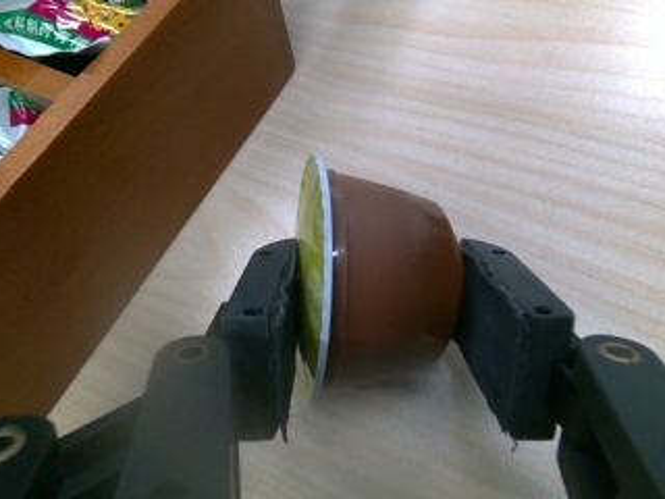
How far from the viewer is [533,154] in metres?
0.135

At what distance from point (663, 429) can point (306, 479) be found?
78 mm

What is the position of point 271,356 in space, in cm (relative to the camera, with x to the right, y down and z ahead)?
(-1.0, 1.7, 7.3)

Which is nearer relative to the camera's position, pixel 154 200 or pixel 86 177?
pixel 86 177

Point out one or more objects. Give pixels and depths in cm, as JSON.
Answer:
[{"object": "brown capsule", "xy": [383, 279], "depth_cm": 8.1}]

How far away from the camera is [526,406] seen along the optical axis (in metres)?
0.075

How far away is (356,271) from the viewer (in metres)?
0.079

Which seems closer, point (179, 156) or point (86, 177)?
point (86, 177)

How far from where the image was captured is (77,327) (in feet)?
0.385

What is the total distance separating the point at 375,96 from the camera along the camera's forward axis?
153 millimetres

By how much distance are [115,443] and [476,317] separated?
0.065 metres

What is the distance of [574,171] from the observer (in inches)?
5.15

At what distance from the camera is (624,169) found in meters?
0.129

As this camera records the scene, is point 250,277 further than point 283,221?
No

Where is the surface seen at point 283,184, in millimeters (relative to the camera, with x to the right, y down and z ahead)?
(-15, -21, 142)

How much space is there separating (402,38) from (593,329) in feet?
0.381

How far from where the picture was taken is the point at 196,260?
0.135 m
